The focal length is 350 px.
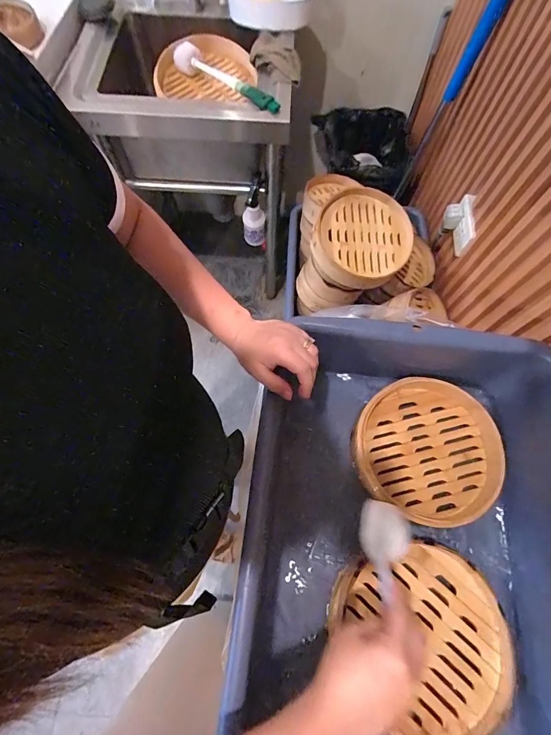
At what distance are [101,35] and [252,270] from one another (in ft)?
2.901

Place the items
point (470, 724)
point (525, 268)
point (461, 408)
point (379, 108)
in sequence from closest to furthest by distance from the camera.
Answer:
point (470, 724) < point (461, 408) < point (525, 268) < point (379, 108)

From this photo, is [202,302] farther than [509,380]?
No

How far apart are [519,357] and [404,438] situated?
0.186m

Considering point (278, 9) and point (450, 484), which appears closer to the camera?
point (450, 484)

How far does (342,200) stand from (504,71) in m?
0.372

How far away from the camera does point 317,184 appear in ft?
2.836

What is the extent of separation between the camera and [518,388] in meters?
0.472

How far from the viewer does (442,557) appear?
0.449m

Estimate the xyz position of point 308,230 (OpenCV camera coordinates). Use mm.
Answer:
(81, -337, 856)

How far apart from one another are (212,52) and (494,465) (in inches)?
41.83

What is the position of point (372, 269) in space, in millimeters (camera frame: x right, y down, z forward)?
(204, -205, 727)

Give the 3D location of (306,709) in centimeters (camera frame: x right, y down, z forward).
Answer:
(2.3, 25.8, 26.2)

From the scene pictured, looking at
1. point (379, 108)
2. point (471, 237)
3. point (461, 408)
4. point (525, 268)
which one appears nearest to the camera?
point (461, 408)

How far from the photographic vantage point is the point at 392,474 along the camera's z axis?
504 mm

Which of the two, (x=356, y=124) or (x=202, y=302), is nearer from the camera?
(x=202, y=302)

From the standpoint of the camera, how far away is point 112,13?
0.821m

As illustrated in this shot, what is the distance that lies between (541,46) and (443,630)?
88.7 centimetres

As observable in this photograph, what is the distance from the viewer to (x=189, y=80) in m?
0.821

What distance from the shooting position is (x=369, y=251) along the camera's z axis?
2.397 ft

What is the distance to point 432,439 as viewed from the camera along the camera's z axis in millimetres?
520

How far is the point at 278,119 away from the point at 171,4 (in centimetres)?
42.6

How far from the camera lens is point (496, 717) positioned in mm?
386
